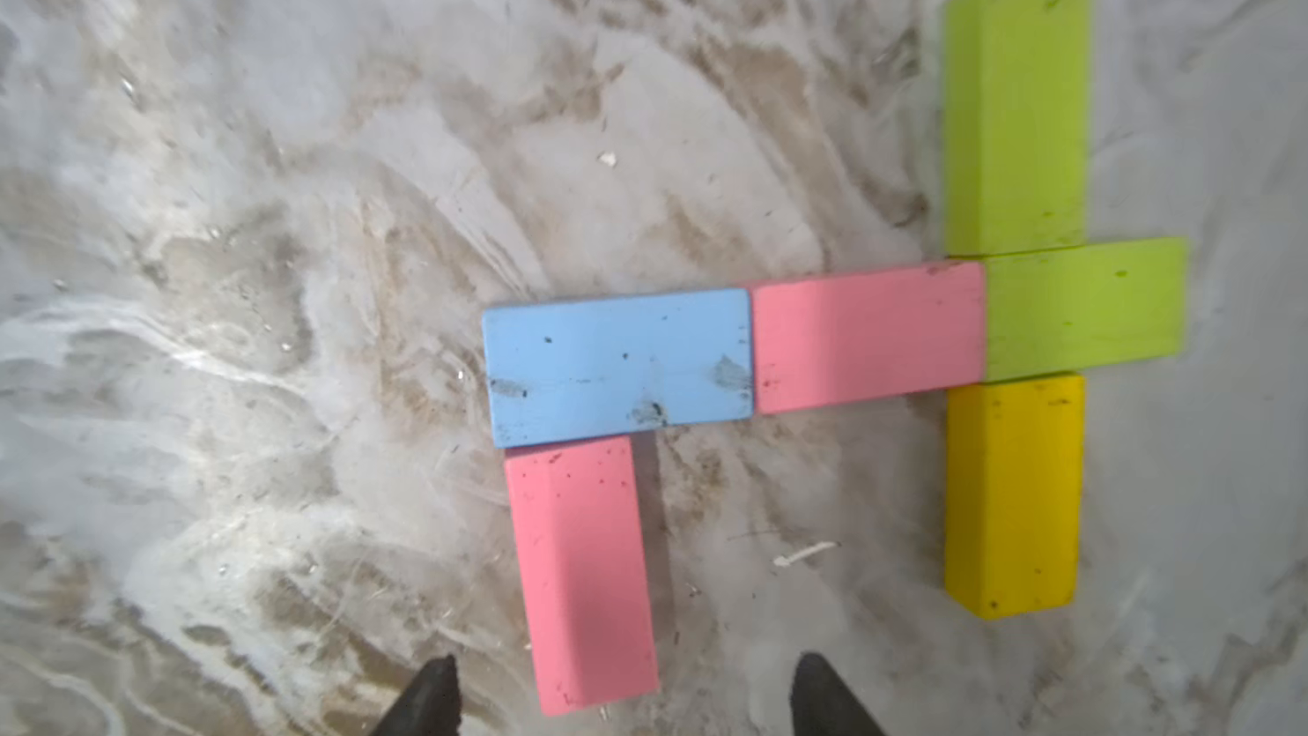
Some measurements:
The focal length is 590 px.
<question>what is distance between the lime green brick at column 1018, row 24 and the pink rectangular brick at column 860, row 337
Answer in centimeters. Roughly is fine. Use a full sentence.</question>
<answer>A straight line from the lime green brick at column 1018, row 24 to the pink rectangular brick at column 860, row 337 would be 8 centimeters long.</answer>
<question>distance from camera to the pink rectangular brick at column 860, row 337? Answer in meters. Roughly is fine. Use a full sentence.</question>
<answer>Relative to the camera, the pink rectangular brick at column 860, row 337 sits at a depth of 0.14 meters.</answer>
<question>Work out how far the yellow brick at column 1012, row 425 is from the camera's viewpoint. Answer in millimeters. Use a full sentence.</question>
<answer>The yellow brick at column 1012, row 425 is at a depth of 154 millimeters.</answer>
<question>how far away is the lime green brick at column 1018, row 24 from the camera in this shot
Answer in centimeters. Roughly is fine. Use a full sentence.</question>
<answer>The depth of the lime green brick at column 1018, row 24 is 14 centimeters.</answer>
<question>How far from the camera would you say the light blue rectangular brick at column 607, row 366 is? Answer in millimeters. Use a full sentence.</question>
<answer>The distance from the camera to the light blue rectangular brick at column 607, row 366 is 133 millimeters.</answer>
